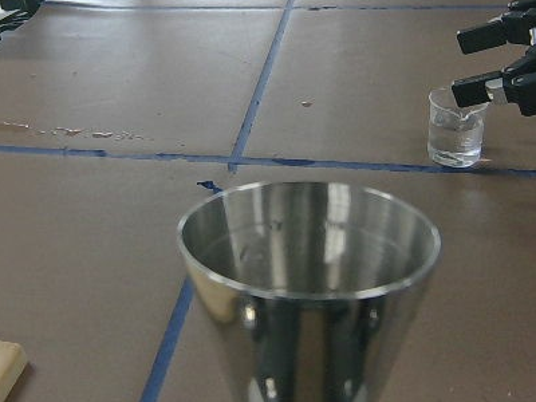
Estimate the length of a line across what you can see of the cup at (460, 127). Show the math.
Physical size ≈ 4.6 cm
Edges: (429, 126), (484, 128)
Apparent size = sqrt((484 - 429)^2 + (128 - 126)^2) = 55 px
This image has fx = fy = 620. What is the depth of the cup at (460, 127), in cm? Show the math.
Depth = focal length * physical size / apparent size = 620 * 4.6 / 55 = 51.9 cm
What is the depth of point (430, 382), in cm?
36.9
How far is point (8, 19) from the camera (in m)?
1.136
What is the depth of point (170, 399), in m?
0.371
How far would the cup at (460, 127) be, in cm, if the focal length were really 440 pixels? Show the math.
Depth = focal length * physical size / apparent size = 440 * 4.6 / 55 = 36.8 cm
